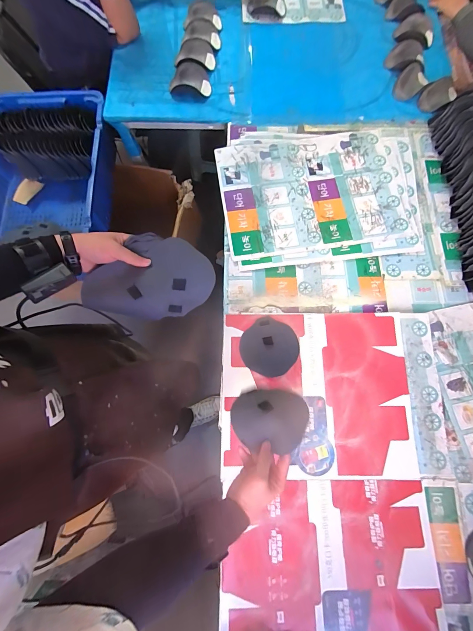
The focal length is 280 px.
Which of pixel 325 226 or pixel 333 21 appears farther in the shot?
pixel 333 21

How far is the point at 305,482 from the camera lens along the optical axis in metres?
0.66

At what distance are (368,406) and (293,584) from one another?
420mm

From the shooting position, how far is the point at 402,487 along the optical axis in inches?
25.82

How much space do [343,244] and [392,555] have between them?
0.77 meters

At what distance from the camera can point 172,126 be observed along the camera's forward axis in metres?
1.02

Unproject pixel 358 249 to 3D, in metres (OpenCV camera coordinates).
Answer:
(0.359, -0.193, 0.817)

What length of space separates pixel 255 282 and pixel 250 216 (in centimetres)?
20.9

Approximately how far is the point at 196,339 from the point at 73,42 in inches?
51.58

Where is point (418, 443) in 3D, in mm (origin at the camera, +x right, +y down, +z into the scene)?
(447, 313, 682)

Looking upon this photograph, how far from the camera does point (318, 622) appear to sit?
0.59 m

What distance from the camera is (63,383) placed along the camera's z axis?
1.293 feet

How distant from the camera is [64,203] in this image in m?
1.05

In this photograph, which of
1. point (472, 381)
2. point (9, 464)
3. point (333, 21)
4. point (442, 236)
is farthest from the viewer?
point (333, 21)

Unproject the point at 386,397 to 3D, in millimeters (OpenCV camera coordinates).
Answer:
(381, 207, 705)

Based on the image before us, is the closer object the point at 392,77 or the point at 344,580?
the point at 344,580

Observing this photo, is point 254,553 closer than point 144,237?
No

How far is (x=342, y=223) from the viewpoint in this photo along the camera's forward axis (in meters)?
0.83

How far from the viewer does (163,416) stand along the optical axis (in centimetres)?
65.2

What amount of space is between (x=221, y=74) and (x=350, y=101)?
1.595 ft

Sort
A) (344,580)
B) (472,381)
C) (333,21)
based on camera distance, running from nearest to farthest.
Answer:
1. (344,580)
2. (472,381)
3. (333,21)

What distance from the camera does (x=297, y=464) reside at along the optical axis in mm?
668

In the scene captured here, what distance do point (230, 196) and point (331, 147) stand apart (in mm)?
380
